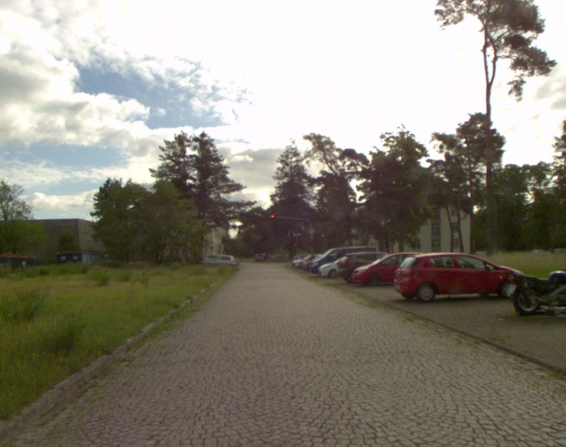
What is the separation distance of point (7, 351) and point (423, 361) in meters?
5.99

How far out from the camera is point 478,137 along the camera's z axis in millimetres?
56753

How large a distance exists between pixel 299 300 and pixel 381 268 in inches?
276

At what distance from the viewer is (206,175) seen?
243ft

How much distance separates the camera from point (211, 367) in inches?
277

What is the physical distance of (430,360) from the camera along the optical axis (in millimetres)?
7231

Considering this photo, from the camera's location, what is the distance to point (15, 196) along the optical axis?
7617 cm

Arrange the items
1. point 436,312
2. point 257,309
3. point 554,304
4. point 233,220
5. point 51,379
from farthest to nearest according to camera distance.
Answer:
point 233,220 > point 257,309 > point 436,312 > point 554,304 > point 51,379

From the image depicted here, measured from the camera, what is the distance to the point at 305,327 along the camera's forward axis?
10.4m

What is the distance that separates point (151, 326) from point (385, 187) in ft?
162

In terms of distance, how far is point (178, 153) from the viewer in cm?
7274

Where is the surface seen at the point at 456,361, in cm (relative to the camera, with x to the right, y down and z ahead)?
(258, 207, 721)

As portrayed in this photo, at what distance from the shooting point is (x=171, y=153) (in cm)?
7258

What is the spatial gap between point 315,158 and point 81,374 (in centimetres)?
6776

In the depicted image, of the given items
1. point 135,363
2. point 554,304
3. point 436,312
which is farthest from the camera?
point 436,312

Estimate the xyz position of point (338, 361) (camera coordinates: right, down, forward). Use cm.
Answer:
(84, 210, 732)

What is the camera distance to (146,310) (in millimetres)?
12688

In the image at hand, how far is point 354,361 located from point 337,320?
4.12 metres

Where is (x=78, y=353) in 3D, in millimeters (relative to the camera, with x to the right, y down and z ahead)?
(-3031, 1919, 7003)

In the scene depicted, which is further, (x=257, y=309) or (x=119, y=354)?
(x=257, y=309)

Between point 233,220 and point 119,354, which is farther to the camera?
point 233,220

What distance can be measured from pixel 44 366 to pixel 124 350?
1996mm
